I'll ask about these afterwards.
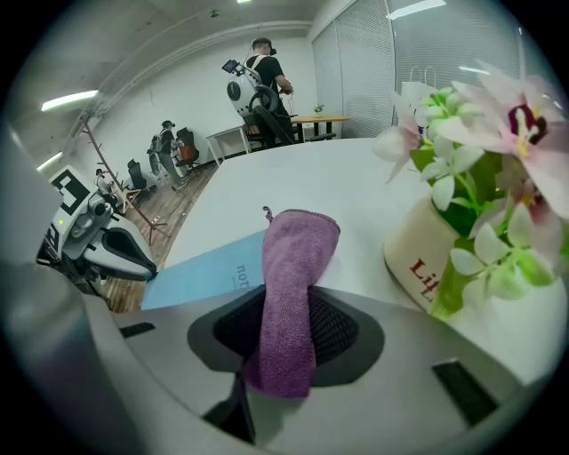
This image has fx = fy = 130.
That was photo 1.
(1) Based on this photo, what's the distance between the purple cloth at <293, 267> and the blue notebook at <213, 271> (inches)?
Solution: 4.1 inches.
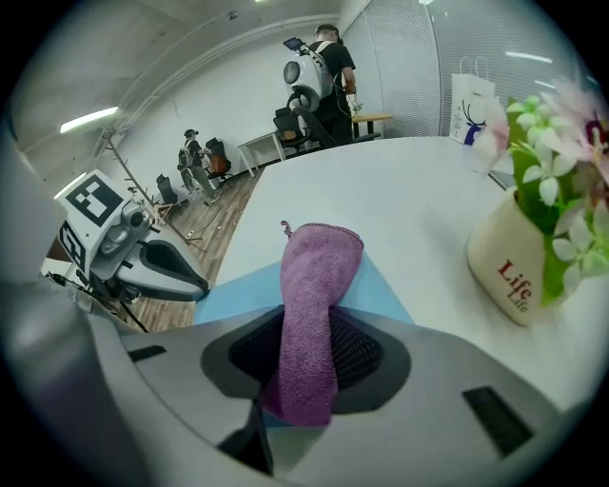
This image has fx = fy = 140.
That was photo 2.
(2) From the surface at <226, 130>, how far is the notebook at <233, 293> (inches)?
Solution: 165.3 inches.
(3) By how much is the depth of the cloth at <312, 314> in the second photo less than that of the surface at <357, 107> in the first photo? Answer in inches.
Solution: 54.2 inches.
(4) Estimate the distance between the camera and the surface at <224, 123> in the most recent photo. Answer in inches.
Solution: 104.3 inches.
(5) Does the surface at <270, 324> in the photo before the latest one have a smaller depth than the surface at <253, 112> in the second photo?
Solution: Yes.
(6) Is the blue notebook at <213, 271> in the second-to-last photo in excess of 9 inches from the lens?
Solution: No.
